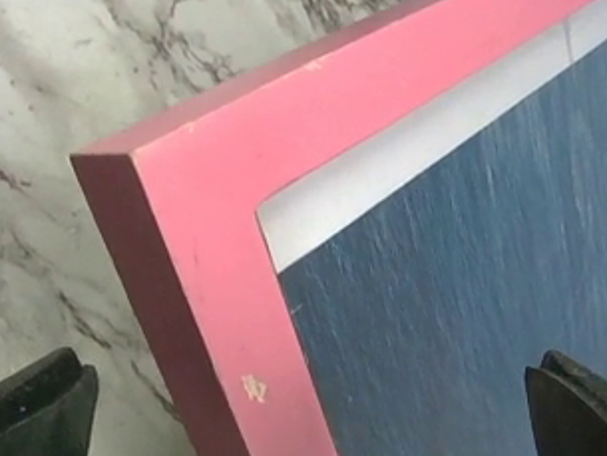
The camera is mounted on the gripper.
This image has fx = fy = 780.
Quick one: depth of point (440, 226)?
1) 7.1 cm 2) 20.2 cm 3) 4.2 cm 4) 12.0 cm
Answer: 2
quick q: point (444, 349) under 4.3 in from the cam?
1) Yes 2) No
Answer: 2
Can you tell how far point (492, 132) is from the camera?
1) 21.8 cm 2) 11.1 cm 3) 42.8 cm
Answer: 1
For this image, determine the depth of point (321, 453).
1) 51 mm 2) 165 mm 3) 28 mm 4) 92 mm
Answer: 2
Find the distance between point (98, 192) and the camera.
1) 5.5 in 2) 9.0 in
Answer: 1
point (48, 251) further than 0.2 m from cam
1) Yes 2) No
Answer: 1
